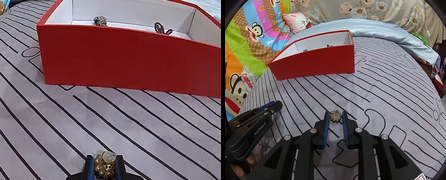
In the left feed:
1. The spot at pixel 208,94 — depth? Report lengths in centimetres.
It's about 19.0 cm away.
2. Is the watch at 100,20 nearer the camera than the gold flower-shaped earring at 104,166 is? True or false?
false
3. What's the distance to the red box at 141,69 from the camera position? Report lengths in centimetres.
16.7 cm, roughly.
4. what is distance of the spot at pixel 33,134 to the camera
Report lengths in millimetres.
About 135 mm from the camera.
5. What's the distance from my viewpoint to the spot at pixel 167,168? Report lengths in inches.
Its depth is about 4.9 in.
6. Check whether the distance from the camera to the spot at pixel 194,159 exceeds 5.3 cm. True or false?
true
